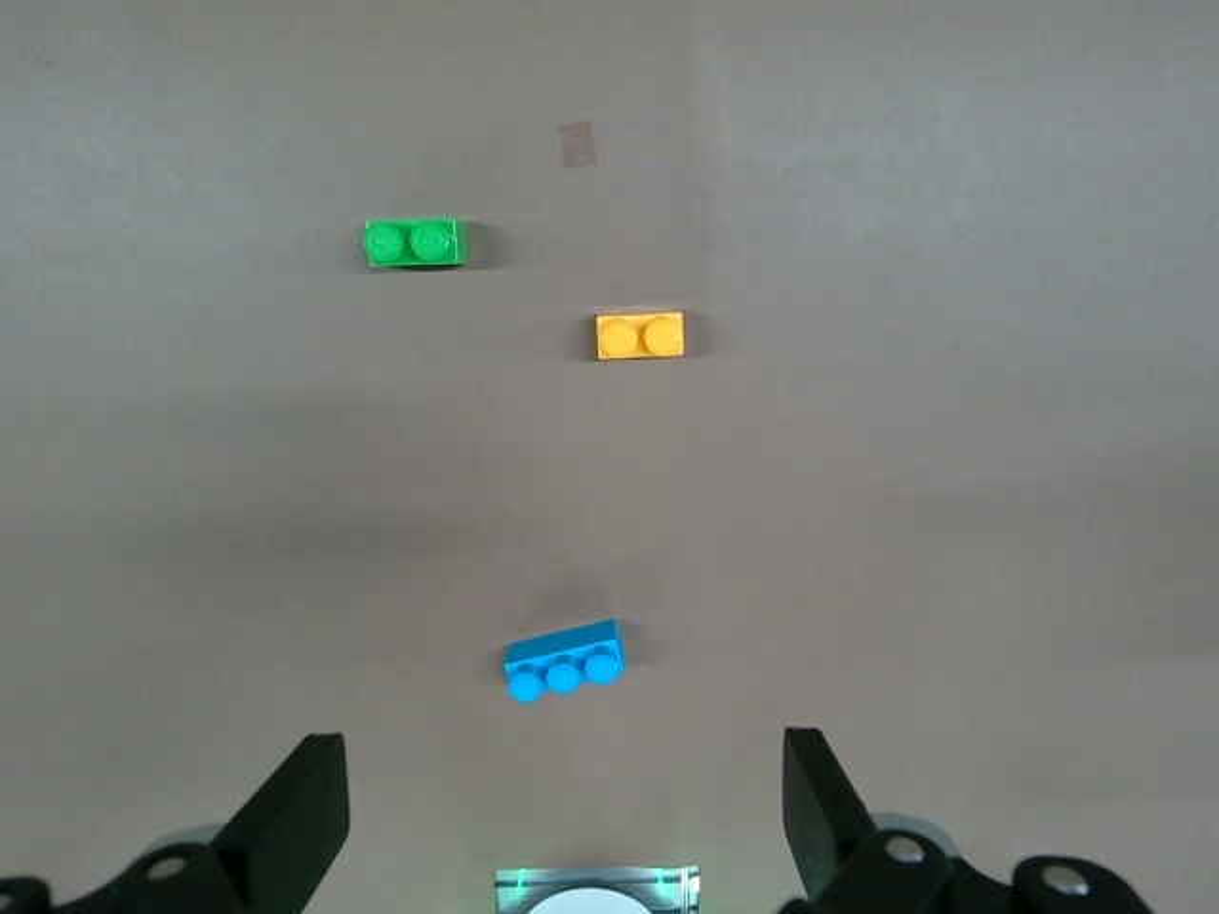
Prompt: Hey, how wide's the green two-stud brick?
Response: 3.3 centimetres

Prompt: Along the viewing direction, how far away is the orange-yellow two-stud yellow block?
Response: 52.7 centimetres

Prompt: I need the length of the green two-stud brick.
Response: 6.7 centimetres

